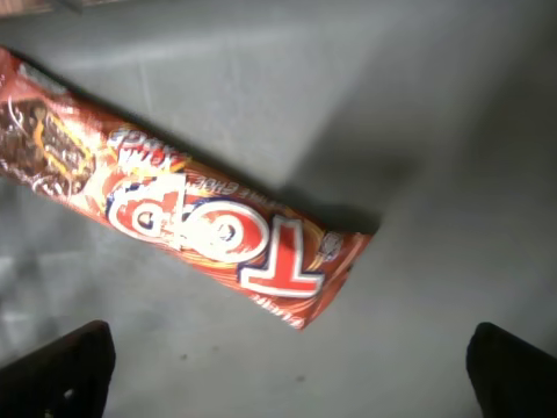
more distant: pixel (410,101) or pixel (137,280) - pixel (137,280)
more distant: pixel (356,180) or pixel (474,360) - pixel (356,180)
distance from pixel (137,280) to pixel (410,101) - 148 mm
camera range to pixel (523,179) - 159 mm
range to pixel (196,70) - 159 mm
